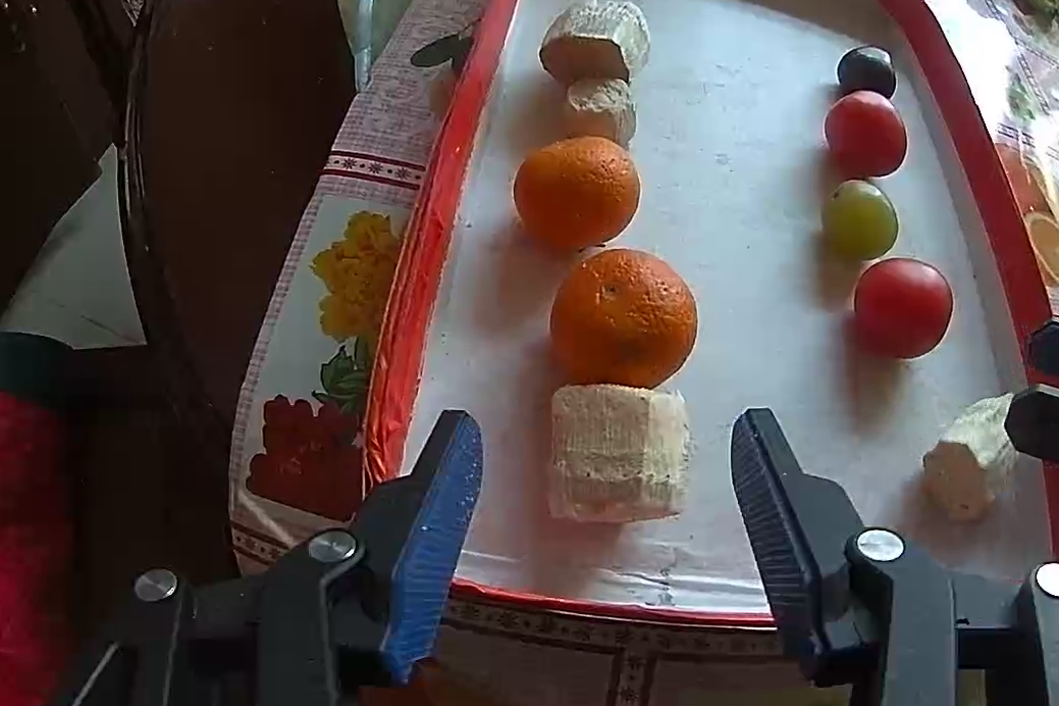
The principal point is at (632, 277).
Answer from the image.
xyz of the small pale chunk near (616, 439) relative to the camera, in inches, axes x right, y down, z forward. (0.1, 1.5, 5.2)
